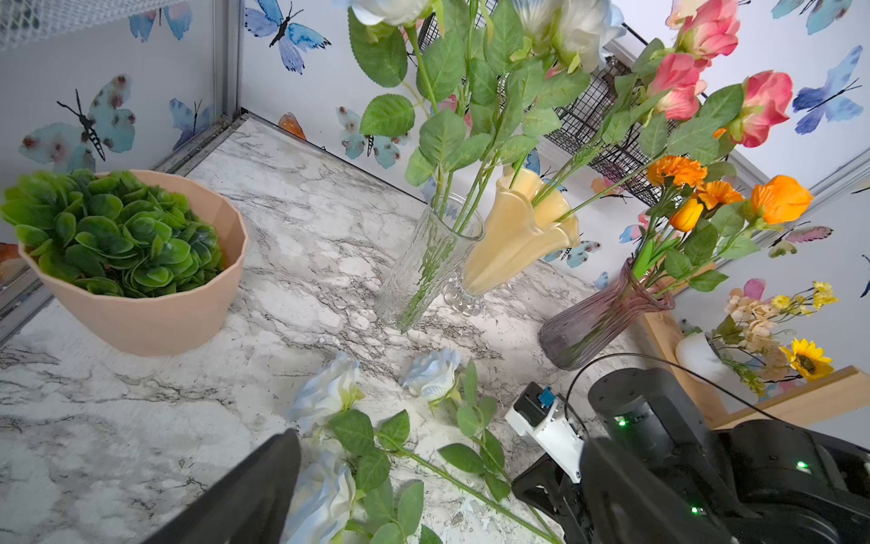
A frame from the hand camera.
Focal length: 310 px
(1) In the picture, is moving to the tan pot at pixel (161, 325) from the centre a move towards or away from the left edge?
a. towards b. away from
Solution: a.
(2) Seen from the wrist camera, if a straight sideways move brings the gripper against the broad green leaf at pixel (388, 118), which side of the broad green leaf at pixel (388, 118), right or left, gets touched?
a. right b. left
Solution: a.
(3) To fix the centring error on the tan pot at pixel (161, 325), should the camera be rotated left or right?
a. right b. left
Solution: b.
